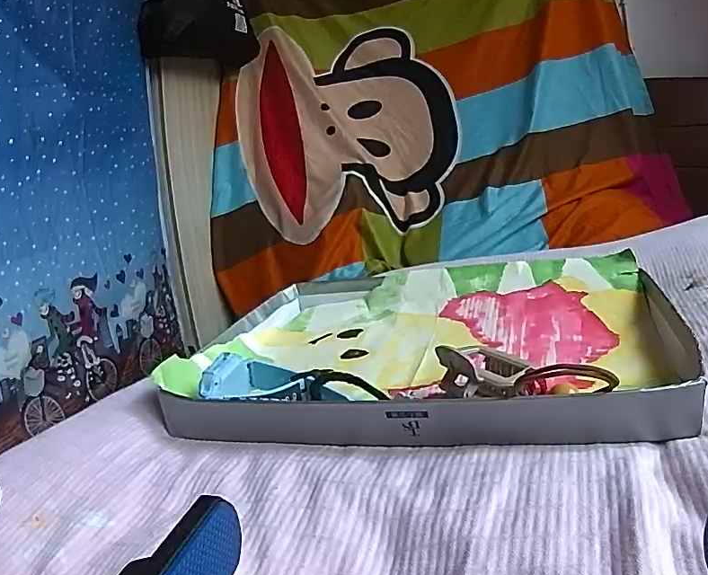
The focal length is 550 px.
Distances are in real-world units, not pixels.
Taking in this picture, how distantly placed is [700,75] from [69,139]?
172.6cm

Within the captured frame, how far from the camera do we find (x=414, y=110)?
1.59m

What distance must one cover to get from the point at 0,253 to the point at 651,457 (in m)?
1.04

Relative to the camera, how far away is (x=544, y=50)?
56.41 inches

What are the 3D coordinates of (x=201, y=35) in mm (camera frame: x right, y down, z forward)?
(-422, -655, 1305)

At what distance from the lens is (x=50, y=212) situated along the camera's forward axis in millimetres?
988

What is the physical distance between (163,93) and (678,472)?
1498mm

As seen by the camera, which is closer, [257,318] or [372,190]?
[257,318]

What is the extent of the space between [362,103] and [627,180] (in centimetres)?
80.0

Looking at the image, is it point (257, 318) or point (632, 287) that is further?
point (257, 318)

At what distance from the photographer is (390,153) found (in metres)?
1.58

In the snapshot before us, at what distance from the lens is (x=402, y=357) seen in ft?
1.40

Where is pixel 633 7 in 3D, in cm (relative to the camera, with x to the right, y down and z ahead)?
(84.2, -93.7, 145.3)

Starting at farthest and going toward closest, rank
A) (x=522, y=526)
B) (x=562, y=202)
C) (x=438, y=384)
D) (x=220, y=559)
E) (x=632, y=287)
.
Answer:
1. (x=562, y=202)
2. (x=632, y=287)
3. (x=438, y=384)
4. (x=522, y=526)
5. (x=220, y=559)

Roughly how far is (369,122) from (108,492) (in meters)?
1.46

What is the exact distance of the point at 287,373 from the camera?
36.9 cm

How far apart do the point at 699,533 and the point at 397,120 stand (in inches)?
60.95

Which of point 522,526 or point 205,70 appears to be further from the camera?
point 205,70

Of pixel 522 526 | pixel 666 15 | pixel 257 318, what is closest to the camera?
pixel 522 526

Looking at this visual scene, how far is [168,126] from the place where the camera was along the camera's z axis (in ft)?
4.66

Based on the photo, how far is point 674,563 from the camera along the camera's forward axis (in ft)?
0.51

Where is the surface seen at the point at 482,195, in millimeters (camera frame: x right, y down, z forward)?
(334, -247, 1424)

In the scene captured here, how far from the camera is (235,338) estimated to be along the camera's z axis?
0.47 metres
